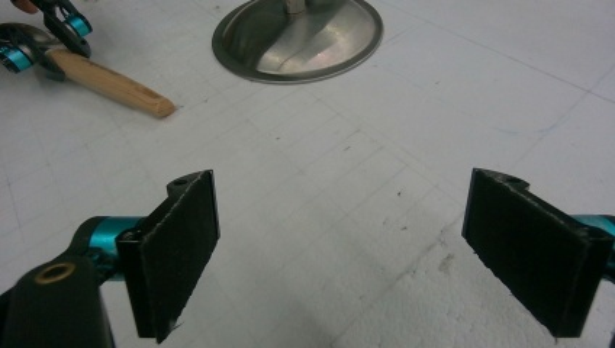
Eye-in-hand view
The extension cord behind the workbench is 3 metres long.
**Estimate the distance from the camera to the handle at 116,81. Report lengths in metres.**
0.227 m

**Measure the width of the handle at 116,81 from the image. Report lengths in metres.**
0.020 m

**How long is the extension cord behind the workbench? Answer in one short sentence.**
The extension cord is 3 metres long.

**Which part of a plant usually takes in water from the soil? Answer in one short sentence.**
A plant's roots usually take in water from the soil.

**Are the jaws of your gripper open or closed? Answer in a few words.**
They are open.

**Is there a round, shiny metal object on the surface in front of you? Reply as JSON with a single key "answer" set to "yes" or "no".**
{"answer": "yes"}

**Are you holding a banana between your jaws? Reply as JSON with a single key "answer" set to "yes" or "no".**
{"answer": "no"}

